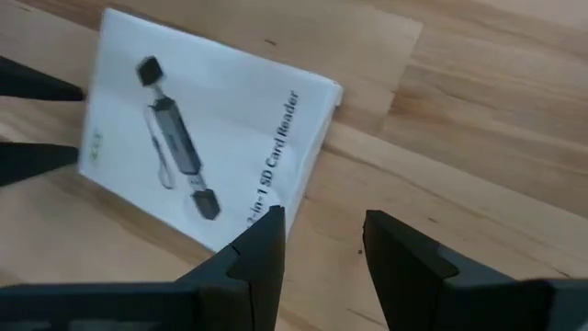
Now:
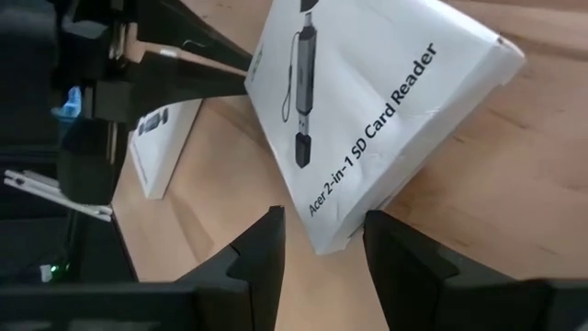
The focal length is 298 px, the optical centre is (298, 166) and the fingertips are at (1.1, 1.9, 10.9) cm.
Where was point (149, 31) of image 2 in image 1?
out of view
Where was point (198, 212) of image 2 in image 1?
[26, 276]
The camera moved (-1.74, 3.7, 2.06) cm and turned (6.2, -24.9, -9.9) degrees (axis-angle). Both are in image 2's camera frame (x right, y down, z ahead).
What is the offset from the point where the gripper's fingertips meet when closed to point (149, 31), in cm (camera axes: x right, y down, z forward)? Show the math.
Match in image 1: out of view, so can't triangulate
Depth ≈ 14.4 cm
Right of the camera = (x - centre x) · depth / focal length = (149 - 298) · 14.4 / 298 = -7.2 cm
Down from the camera = (y - centre y) · depth / focal length = (31 - 166) · 14.4 / 298 = -6.5 cm
Offset = (right, down, depth) - fingertips = (-7.2, -6.5, 14.4) - (1.1, 1.9, 10.9) = (-8.3, -8.4, 3.5) cm
Between the fingers? no
